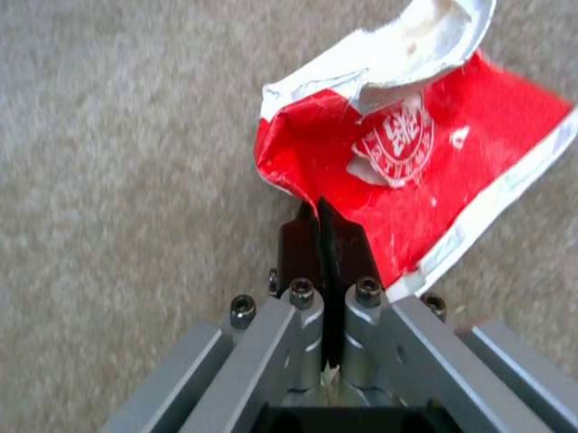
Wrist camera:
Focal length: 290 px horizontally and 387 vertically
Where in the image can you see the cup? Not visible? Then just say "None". None
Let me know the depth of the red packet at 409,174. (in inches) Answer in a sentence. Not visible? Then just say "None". The camera depth at the red packet at 409,174 is 5.1 inches.
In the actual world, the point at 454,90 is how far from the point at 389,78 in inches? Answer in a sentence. distance from the point at 454,90 to the point at 389,78 is roughly 1.6 inches
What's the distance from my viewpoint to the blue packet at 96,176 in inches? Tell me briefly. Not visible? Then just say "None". None
